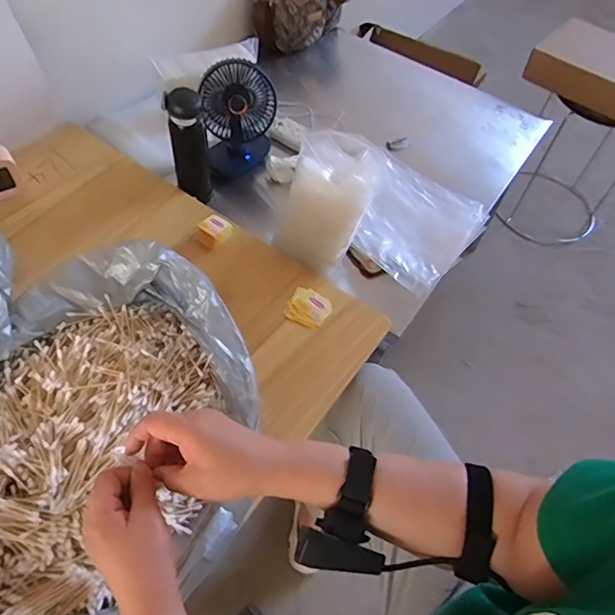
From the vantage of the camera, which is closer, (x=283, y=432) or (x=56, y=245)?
(x=283, y=432)

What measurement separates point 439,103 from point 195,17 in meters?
0.87

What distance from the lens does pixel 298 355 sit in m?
0.77

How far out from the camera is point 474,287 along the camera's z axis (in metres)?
1.56

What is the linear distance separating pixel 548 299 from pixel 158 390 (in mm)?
1335

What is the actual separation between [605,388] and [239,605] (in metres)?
1.10

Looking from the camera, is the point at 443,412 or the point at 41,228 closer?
the point at 41,228

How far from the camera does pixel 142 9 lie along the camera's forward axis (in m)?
1.62

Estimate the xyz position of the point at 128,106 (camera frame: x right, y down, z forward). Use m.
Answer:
(-0.372, -0.418, 1.031)

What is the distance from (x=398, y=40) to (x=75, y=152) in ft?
3.99

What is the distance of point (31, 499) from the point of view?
531mm

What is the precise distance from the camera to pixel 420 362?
52.92 inches

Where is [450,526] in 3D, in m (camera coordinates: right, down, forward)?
(0.119, 0.182, 0.413)

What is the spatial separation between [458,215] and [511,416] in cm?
57.0

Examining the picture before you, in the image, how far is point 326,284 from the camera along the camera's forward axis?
838 millimetres

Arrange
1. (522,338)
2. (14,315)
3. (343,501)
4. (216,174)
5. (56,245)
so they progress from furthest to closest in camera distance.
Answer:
(522,338) > (216,174) > (56,245) > (14,315) > (343,501)

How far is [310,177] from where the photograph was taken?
2.515 ft

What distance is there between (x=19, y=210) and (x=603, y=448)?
1.40m

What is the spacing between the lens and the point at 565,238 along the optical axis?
68.01 inches

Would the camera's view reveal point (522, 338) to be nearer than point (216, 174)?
No

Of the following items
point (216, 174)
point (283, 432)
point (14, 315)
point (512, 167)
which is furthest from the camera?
point (512, 167)

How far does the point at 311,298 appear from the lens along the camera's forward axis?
32.25 inches

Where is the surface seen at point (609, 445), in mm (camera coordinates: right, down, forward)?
(760, 347, 1246)
